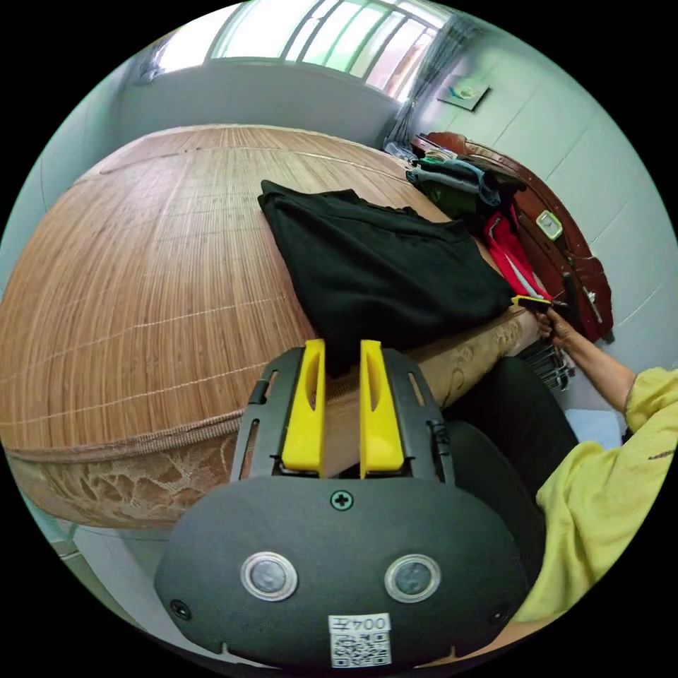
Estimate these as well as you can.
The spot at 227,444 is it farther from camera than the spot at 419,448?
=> yes
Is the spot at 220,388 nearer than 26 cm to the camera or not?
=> yes
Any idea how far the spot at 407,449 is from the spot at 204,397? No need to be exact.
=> ~16 cm
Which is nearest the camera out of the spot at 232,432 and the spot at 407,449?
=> the spot at 407,449
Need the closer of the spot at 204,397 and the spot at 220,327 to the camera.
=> the spot at 204,397
